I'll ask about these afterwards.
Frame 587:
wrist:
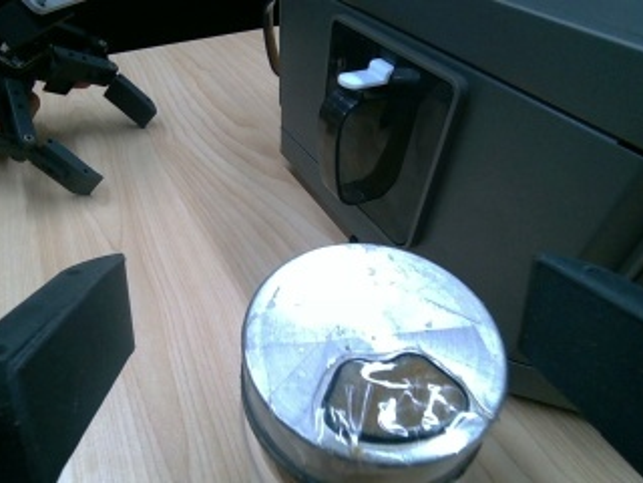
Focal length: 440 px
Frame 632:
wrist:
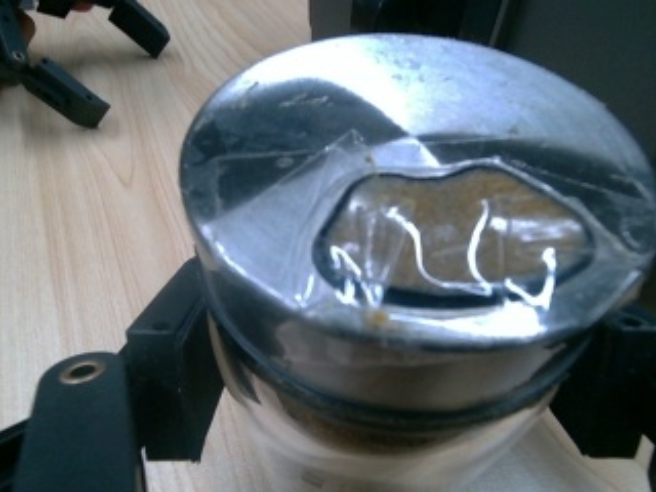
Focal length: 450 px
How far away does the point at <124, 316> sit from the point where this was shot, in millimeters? I'd say 185 mm.
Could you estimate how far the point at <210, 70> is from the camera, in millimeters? It's 316 mm away.
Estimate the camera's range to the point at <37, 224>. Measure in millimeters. Somewhere near 216 mm.
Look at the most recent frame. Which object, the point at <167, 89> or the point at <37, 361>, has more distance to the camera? I'd go with the point at <167, 89>.
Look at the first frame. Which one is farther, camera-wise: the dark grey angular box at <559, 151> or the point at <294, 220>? I think the point at <294, 220>.
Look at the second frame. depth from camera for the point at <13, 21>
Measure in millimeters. Around 236 mm.
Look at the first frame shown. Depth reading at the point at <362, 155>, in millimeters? Roughly 194 mm from the viewpoint.
